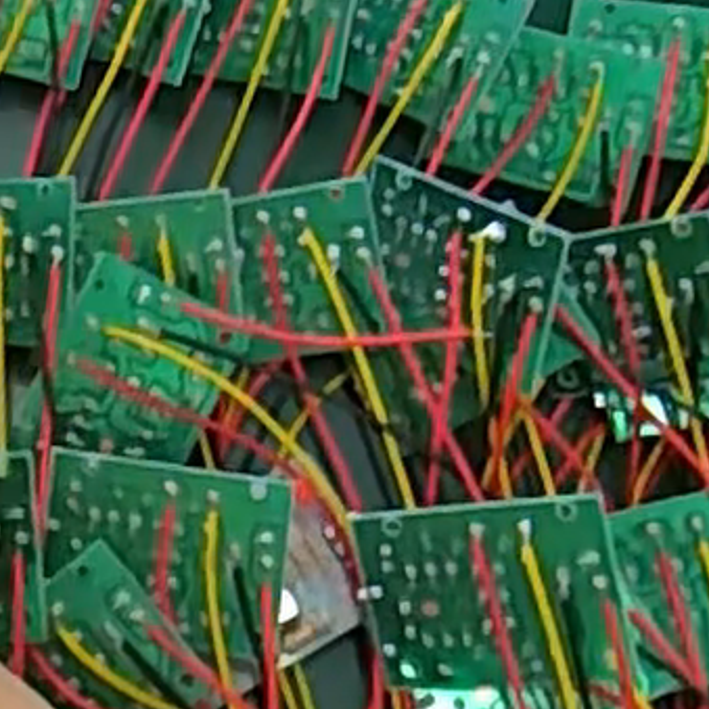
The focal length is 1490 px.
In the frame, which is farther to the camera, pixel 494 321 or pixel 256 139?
pixel 256 139

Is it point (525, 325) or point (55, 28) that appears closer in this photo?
point (525, 325)

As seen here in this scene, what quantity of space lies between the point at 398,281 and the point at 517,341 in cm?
2.2

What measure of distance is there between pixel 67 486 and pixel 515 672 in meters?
0.067

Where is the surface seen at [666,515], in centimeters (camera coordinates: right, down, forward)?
(4.5, 2.3, 22.9)

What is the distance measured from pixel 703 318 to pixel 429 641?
6.2cm

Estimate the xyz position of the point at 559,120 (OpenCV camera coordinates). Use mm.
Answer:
(34, -39, 253)

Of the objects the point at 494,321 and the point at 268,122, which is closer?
the point at 494,321

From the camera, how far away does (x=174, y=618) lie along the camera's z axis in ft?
0.707

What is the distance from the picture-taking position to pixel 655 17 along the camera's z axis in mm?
260

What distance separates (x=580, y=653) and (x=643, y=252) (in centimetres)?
5.9

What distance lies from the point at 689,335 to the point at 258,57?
0.273 feet

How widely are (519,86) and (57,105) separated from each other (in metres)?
0.078

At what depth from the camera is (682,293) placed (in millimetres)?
229

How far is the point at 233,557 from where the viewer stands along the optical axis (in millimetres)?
214

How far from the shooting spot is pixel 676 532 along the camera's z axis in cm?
22.9

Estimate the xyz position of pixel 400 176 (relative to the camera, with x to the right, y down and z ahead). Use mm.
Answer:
(7, -27, 229)

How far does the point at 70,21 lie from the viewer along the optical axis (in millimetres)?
246

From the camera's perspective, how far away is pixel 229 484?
0.697ft

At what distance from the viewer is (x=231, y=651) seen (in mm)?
216

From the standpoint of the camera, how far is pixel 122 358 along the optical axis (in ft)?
0.738
